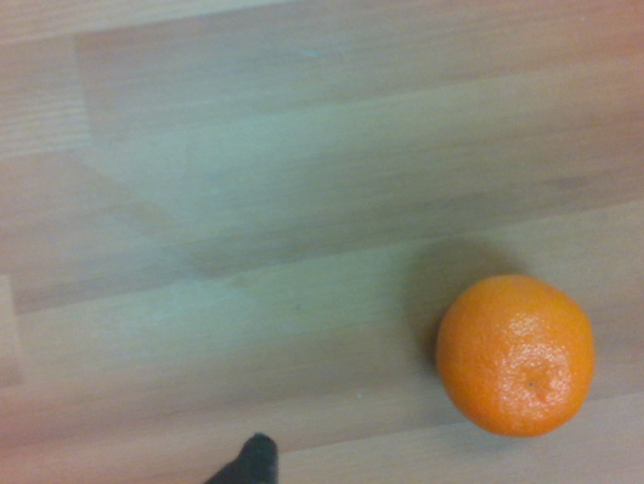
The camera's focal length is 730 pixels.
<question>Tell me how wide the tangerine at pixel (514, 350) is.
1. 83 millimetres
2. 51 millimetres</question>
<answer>2</answer>
